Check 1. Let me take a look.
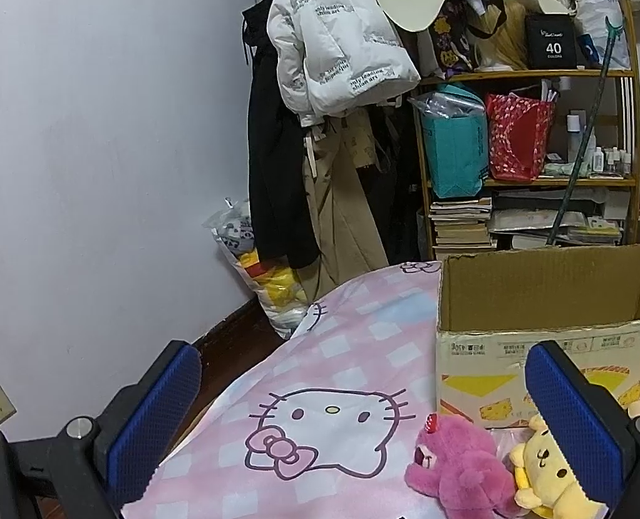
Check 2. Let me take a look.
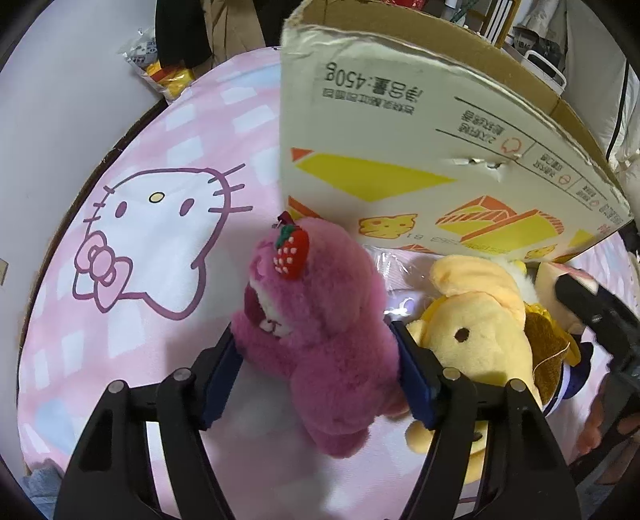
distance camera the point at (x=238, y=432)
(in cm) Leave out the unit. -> 10.4
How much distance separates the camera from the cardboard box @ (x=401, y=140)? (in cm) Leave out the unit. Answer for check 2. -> 6.6
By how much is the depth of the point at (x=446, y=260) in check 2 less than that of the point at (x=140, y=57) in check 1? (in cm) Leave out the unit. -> 81.8
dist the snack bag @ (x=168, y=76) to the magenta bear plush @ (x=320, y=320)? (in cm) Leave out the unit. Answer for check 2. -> 98.7
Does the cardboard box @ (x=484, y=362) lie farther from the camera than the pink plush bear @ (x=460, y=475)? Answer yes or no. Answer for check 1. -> Yes
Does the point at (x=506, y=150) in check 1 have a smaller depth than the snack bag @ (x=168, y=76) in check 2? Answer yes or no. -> No
